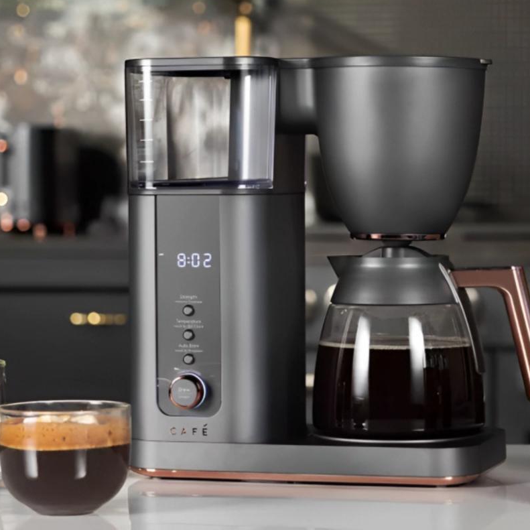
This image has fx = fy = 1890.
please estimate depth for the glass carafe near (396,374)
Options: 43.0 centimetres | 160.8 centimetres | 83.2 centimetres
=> 160.8 centimetres
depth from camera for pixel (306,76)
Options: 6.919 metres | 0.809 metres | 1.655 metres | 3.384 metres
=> 1.655 metres
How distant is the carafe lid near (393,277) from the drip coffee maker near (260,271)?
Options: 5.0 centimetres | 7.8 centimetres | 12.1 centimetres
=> 12.1 centimetres
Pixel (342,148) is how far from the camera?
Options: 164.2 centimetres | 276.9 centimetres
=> 164.2 centimetres
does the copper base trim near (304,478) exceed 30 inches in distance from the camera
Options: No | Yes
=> Yes
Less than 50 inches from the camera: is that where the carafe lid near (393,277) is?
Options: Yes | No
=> No
